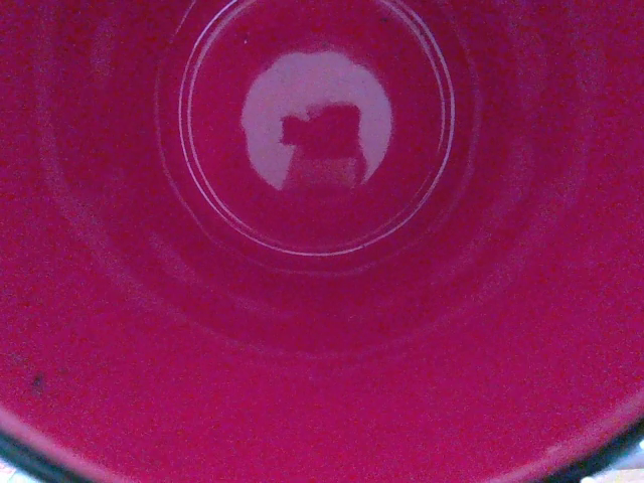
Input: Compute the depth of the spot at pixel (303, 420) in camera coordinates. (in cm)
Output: Roughly 6.7 centimeters from the viewpoint.
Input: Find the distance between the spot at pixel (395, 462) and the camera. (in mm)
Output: The depth is 57 millimeters.
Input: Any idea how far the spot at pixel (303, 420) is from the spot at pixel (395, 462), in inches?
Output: Looks like 0.7 inches.
